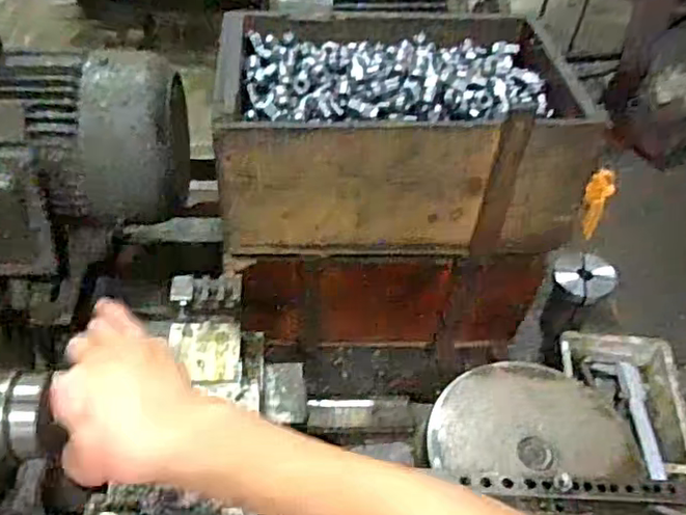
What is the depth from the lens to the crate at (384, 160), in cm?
66.2
